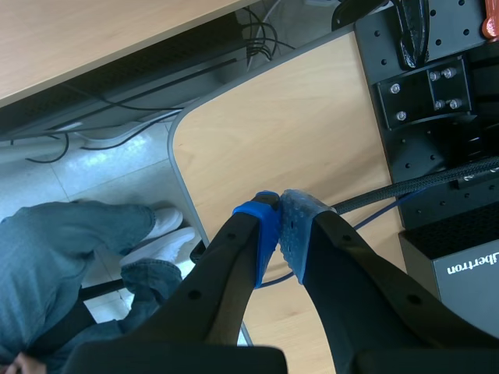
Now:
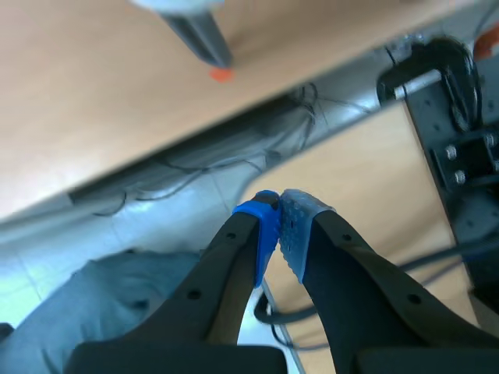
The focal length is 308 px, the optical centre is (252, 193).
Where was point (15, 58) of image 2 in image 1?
out of view
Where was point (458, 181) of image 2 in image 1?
[399, 120]
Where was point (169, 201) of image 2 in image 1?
[119, 151]
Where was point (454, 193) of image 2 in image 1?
[394, 133]
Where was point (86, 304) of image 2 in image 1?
[17, 252]
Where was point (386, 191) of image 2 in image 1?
[328, 129]
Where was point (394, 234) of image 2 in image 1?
[334, 174]
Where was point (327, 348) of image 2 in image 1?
[263, 289]
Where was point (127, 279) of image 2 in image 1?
[66, 228]
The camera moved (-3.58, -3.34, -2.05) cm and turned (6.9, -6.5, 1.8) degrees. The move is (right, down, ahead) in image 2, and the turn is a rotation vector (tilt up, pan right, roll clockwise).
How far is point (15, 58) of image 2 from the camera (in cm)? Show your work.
Match in image 1: out of view, so can't triangulate
Depth by eye ≈ 40.3 cm
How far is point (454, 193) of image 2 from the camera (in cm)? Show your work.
Match in image 1: (394, 133)
Lens distortion: small
With the camera's turn undone = (394, 133) rotated by (-6.9, 6.5, -1.8) degrees = (434, 163)
Shift in y = 163 - 193 = -30 px
Pixels from centre = 163 - 193 = -30 px
Depth = (focal length * move down - pixels from centre * move ahead) / shift = (308 * (-3.34) - (-30) * (-2.05)) / (-30) = (-1028.72 - 61.5) / (-30) = -1090.22 / (-30) = 36.3 cm
